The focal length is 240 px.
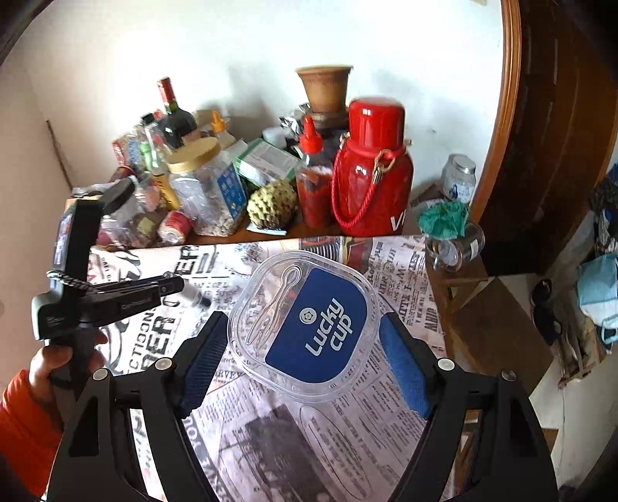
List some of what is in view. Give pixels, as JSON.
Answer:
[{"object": "clear plastic container", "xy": [304, 324]}]

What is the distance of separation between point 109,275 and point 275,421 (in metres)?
0.412

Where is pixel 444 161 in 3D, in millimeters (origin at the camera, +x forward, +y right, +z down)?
(550, 407, -267)

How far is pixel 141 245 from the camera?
366mm

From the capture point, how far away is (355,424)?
192 millimetres

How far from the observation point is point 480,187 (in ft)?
1.895

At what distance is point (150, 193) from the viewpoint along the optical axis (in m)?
0.374

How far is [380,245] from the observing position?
30.2 cm

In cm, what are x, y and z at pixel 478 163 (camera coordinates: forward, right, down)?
(52.9, 53.1, -27.6)

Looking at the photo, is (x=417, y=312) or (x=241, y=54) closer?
(x=417, y=312)

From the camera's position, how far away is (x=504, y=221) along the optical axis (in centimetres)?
89.4

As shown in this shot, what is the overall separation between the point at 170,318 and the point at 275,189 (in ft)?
0.823

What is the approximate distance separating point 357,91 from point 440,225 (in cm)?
37.9

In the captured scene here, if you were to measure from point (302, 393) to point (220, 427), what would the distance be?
187 millimetres

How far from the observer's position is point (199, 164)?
0.981 ft

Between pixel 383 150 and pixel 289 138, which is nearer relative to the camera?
pixel 383 150

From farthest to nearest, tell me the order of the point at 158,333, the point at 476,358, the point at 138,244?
the point at 476,358, the point at 138,244, the point at 158,333

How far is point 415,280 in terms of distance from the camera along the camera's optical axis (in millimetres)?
289
